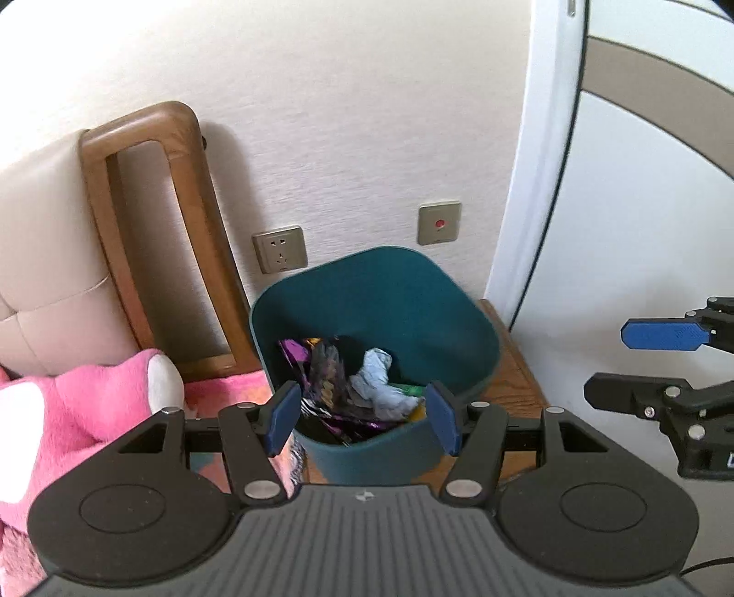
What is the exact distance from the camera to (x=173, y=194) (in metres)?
0.42

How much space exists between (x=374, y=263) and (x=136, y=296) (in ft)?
1.31

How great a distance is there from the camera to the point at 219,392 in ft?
1.95

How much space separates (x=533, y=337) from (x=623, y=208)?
375 mm

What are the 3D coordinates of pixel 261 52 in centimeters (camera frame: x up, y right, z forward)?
(34.5, -13.9, 35.6)

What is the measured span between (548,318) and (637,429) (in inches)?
11.63

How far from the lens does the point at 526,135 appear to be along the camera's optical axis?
48.1cm

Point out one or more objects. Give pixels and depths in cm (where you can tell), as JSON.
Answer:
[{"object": "white door", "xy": [642, 230], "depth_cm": 34.0}, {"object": "purple snack wrapper", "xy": [321, 372]}, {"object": "teal trash bin", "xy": [413, 294], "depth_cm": 42.4}, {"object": "padded headboard", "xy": [41, 239]}, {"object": "red-button switch", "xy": [439, 223], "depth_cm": 60.7}, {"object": "wooden nightstand", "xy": [514, 368], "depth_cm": 62.0}]

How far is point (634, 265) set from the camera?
1.214 feet

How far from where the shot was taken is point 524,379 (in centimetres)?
60.1

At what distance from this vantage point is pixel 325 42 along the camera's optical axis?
36.4cm

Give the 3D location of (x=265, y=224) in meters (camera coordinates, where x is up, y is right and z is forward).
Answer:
(0.136, -0.164, 0.548)

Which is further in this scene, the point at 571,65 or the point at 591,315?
the point at 591,315

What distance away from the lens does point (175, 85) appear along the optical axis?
1.160ft

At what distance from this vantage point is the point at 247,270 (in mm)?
600

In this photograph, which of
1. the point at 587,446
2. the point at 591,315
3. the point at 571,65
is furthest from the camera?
the point at 591,315

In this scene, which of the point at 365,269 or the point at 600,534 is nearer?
the point at 600,534

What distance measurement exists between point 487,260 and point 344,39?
1.665ft
